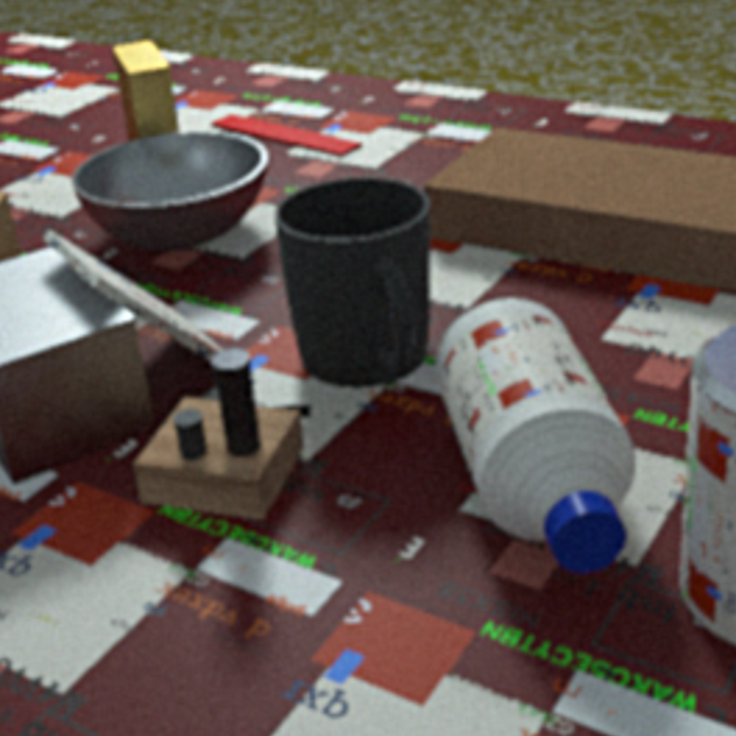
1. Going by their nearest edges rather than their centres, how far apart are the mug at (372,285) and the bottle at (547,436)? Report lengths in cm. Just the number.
1.8
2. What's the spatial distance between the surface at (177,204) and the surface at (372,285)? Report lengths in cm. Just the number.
19.8
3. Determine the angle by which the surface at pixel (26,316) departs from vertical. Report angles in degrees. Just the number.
90
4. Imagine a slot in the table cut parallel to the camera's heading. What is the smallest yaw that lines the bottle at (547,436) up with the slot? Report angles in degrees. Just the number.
6
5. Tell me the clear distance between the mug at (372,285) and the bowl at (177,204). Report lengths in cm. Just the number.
11.4
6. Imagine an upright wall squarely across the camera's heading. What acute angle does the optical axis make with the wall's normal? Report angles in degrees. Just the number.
32
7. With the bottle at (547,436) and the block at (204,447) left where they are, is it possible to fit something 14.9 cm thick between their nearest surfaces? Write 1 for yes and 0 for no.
0
